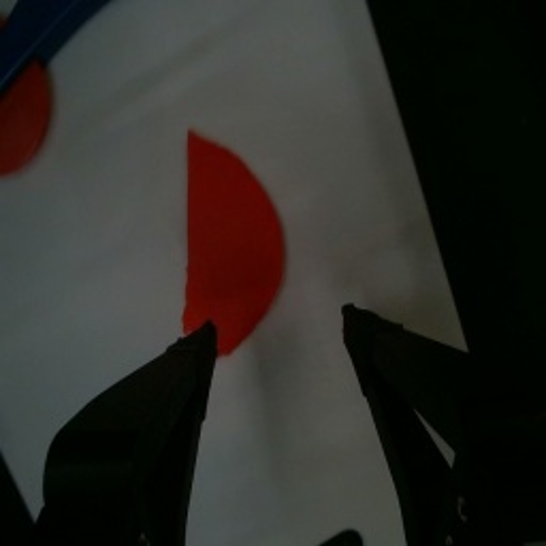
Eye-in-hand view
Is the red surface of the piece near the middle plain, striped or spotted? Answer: Plain
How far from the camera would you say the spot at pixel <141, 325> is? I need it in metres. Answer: 0.192 m
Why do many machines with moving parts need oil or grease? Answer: Lubrication reduces friction and wear between the parts that rub together.
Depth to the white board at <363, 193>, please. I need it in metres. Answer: 0.186 m
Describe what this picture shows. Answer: A dark gripper with two fingers is over a white surface with a flat red semicircular piece on it, and part of another red piece and a blue object are at the top left.
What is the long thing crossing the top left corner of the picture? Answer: A blue strip-like object
